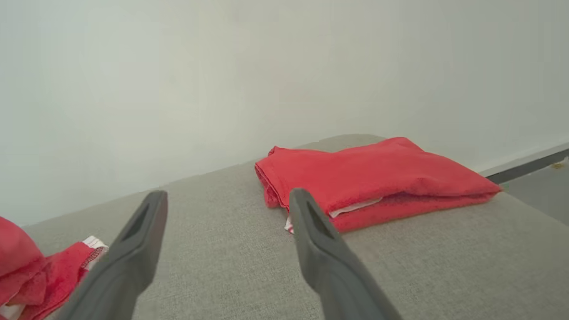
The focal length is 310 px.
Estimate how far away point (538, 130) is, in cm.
74.0
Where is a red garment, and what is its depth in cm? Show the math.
Pixel: (387, 170)
Edges: (264, 192), (482, 176)
Apparent span = sqrt((482 - 264)^2 + (192 - 176)^2) = 219 px
Physical span: about 22.1 cm
Depth = focal length * physical span / apparent span = 310 * 22.1 / 219 = 31.3 cm
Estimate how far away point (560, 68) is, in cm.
68.2
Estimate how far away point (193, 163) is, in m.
0.632
